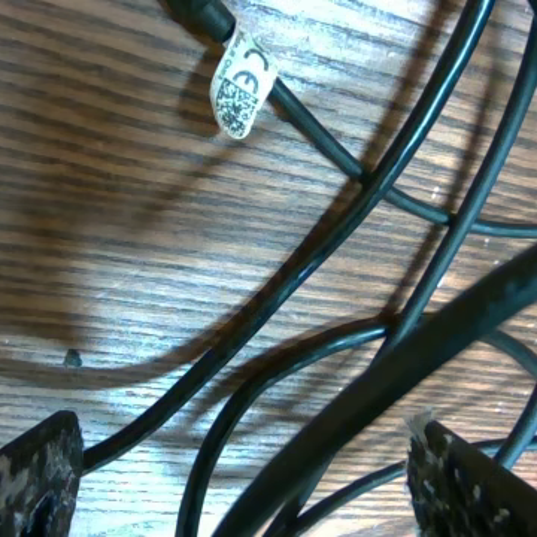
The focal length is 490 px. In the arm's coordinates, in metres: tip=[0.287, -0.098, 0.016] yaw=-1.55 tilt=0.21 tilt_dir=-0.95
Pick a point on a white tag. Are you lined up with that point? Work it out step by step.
White tag: at (245, 73)
Going straight down, the gripper lands at: (229, 371)
Error right in the image ≈ 0.001 m
Error up in the image ≈ 0.068 m
Image right, in the arm's axes = (cos(yaw), sin(yaw)) = (cos(-1.55), sin(-1.55)) = (0.021, -1.000)
Image up, in the arm's axes = (-sin(yaw), cos(yaw)) = (1.000, 0.021)
Move = error right · image right + error up · image up = 0.001 · (0.021, -1.000) + 0.068 · (1.000, 0.021) = (0.068, 0.000) m
Target = tip + move = (0.287, -0.098) + (0.068, 0.000) = (0.355, -0.098) m
Length of the move = √(0.068² + 0.000²) = 0.068 m
Lined up (within 0.02 m)? 0.068 ≥ 0.02, so no
